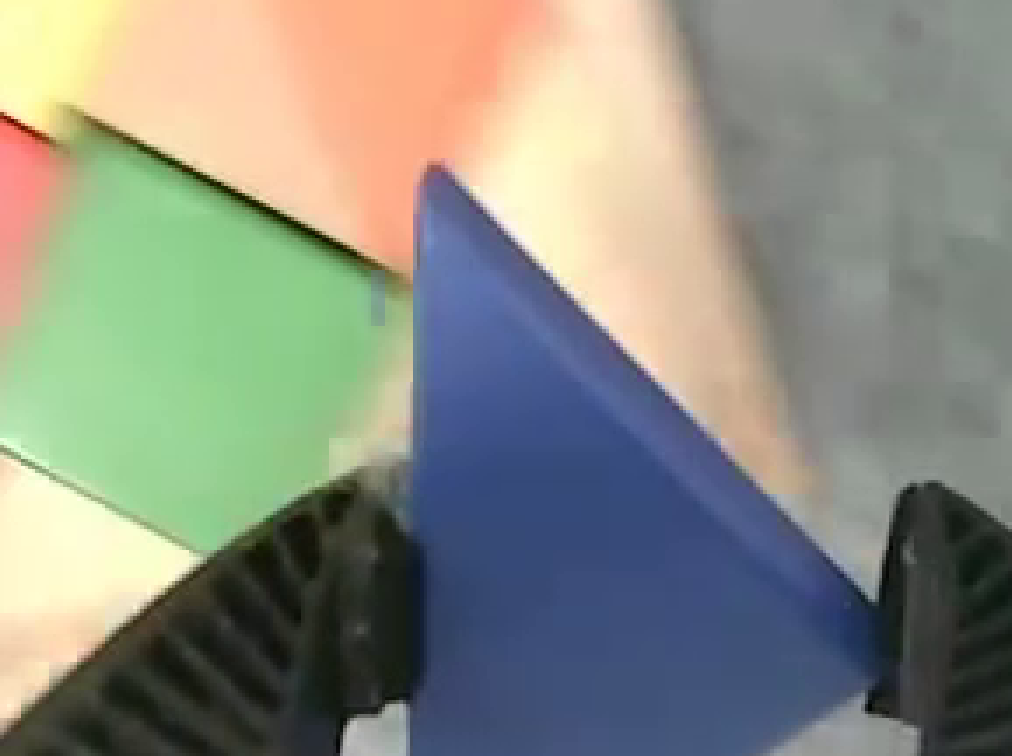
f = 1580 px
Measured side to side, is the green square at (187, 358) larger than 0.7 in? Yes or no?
Yes.

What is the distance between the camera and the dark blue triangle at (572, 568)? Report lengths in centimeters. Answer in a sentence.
The estimated depth of the dark blue triangle at (572, 568) from the camera is 12 cm.

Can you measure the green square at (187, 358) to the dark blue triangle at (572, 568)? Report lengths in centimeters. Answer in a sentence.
distance from the green square at (187, 358) to the dark blue triangle at (572, 568) is roughly 6 cm

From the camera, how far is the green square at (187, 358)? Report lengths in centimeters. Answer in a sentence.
The camera is separated from the green square at (187, 358) by 16 cm.

